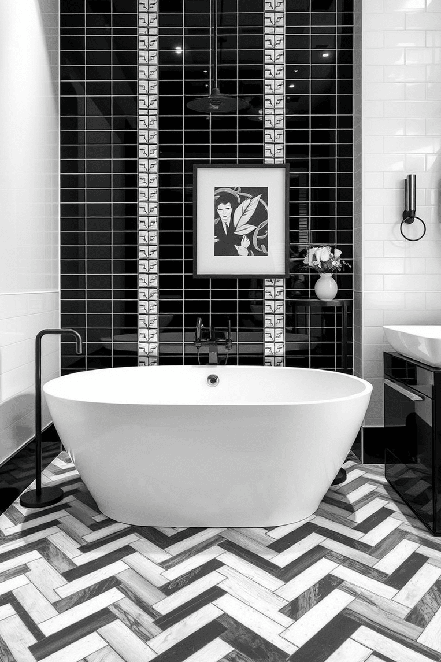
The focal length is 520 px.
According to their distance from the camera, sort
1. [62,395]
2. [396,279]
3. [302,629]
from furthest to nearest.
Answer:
[396,279], [62,395], [302,629]

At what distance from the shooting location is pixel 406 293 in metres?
3.23

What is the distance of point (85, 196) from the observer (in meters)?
3.40

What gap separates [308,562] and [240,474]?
41 centimetres

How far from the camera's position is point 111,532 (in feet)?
7.35

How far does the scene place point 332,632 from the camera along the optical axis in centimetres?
160

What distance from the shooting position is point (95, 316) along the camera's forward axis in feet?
11.3

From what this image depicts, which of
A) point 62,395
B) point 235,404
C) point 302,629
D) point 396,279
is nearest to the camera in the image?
point 302,629

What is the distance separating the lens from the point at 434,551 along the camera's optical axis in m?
2.15

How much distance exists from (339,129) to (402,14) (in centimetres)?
73

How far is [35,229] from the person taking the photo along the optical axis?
2967mm

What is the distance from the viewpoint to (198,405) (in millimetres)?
2029

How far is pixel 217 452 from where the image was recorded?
2097 millimetres

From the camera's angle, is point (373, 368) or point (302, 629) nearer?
point (302, 629)

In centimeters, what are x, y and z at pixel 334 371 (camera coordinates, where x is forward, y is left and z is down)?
(334, -73, 26)

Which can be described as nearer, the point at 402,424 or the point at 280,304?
the point at 402,424

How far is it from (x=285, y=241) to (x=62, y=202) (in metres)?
1.49

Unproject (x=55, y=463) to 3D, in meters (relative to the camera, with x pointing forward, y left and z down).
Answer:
(3.14, 0.99, 0.80)

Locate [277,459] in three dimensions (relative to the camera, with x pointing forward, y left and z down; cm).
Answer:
(213, -23, 52)

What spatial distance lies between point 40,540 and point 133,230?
1.97 metres

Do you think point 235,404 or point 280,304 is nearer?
point 235,404

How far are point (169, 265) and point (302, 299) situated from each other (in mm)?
898

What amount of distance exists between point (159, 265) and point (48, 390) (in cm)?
135
